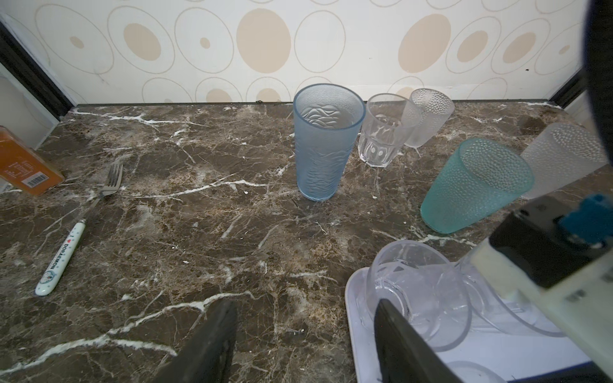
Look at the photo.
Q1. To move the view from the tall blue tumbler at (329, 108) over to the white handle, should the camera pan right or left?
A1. left

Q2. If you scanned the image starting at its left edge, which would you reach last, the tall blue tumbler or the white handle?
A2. the tall blue tumbler

